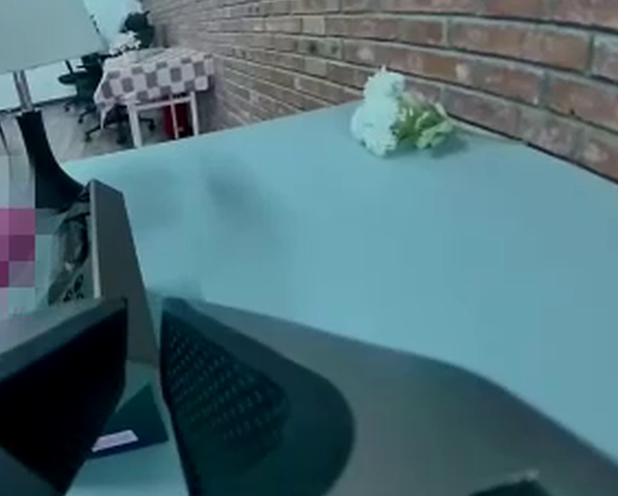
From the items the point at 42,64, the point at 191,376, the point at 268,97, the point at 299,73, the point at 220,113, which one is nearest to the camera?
the point at 191,376

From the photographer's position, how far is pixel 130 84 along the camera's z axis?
1.315 meters

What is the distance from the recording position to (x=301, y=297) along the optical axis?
29.5cm

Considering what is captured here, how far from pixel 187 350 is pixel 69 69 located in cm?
465.7

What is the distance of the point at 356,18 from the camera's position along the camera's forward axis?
67.4 centimetres

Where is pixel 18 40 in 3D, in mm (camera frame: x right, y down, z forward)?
(-248, -175, 172)

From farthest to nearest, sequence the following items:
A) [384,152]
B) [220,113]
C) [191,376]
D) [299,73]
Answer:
1. [220,113]
2. [299,73]
3. [384,152]
4. [191,376]

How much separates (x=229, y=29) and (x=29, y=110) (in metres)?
1.230

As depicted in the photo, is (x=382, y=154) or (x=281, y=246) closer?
(x=281, y=246)

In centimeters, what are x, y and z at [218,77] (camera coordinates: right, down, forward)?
(-42.2, -86.6, 152.5)

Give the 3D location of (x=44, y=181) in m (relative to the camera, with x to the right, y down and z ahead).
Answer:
(-0.326, -0.065, 0.322)

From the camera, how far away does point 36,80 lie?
2853 millimetres

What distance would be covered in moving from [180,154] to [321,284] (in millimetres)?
324

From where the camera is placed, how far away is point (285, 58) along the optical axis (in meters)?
0.961

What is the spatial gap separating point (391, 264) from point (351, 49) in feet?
2.017

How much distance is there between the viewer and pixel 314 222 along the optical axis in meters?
0.371

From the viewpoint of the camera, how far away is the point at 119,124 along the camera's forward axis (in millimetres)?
2442

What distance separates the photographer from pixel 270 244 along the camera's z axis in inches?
13.46

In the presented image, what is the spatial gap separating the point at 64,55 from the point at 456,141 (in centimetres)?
55.4

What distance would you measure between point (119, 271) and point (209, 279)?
144 mm

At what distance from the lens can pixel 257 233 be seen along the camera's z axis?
1.156 feet

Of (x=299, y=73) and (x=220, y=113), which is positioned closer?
(x=299, y=73)

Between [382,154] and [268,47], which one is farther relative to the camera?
[268,47]
